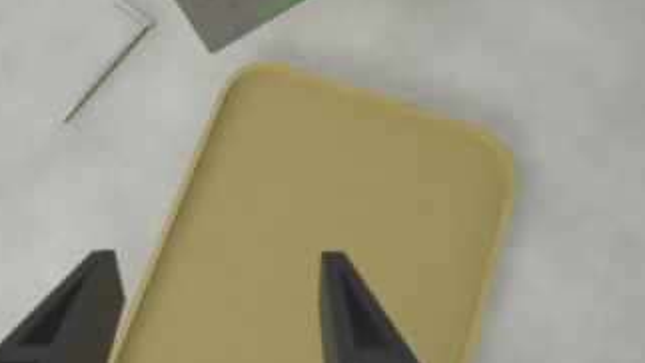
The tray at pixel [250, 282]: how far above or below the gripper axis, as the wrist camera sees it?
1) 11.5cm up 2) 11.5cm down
2
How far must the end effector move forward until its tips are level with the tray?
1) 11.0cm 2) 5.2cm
1
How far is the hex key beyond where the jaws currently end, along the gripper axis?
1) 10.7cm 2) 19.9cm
2
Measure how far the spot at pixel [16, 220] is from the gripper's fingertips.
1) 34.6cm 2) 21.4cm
2
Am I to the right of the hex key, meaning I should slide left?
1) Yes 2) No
1
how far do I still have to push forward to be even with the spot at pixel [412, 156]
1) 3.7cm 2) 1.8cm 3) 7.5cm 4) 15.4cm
4
